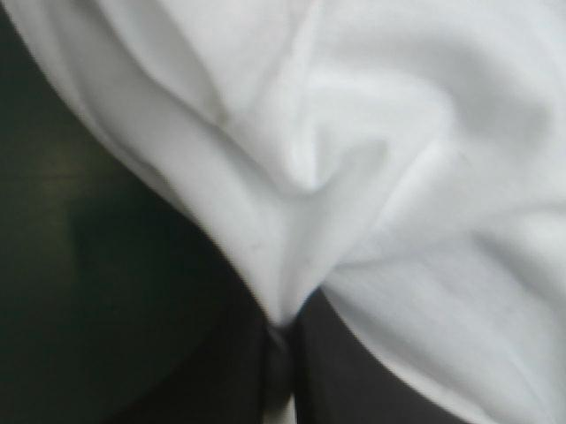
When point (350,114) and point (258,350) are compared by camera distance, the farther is point (350,114).
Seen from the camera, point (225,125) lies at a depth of 12 cm.
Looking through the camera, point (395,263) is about 13 cm away.
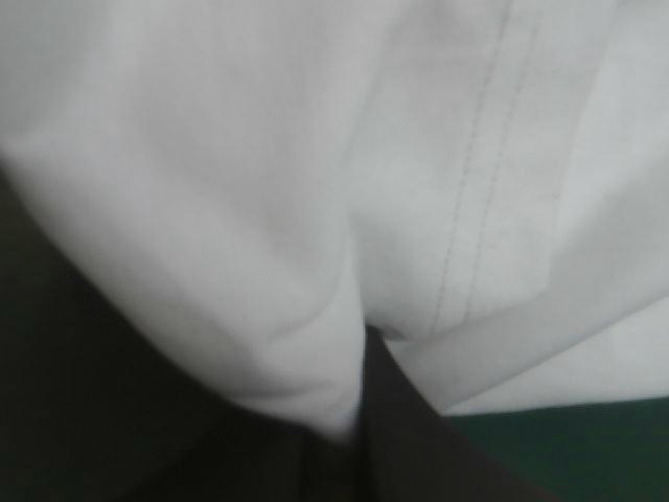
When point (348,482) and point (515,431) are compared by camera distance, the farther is point (515,431).
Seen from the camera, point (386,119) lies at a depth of 9 cm.
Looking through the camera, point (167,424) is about 11 cm away.
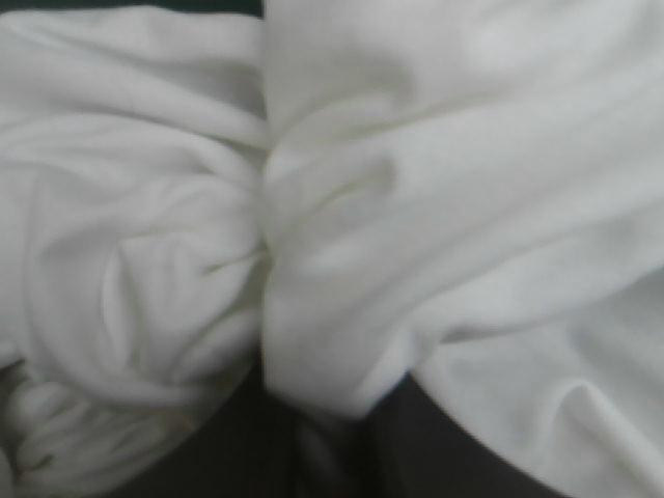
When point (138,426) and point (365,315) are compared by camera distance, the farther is point (138,426).
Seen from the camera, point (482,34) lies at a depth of 9 cm.
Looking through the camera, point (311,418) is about 9 cm away.
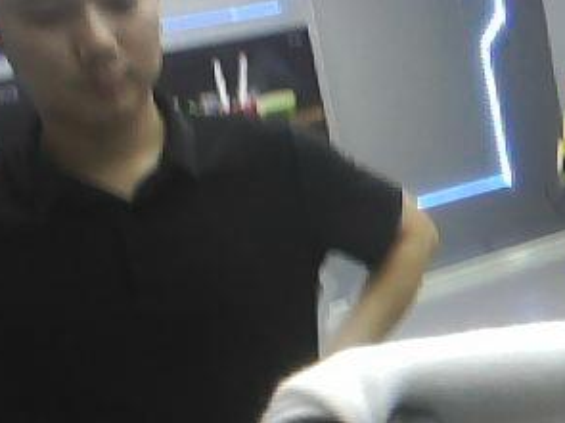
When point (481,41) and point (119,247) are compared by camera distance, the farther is point (481,41).
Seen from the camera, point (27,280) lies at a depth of 103 cm.
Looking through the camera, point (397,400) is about 11 cm away.
